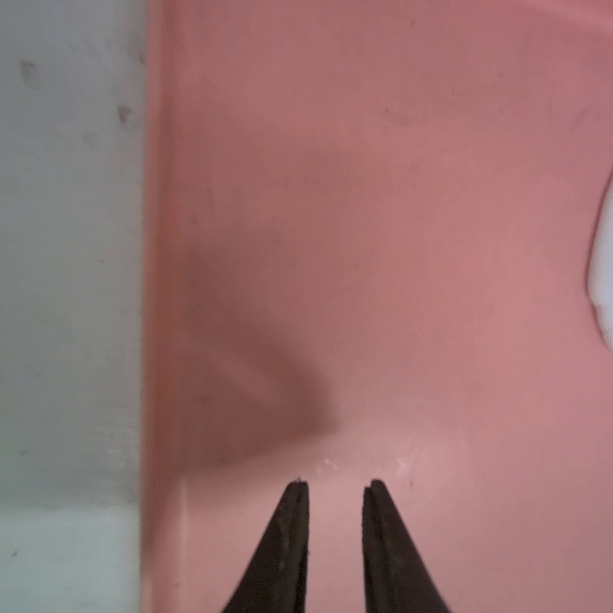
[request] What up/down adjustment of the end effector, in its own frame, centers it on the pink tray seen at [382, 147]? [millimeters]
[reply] 80 mm up
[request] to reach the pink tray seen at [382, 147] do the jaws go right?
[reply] Yes
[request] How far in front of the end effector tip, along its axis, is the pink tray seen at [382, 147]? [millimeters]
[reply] ~55 mm
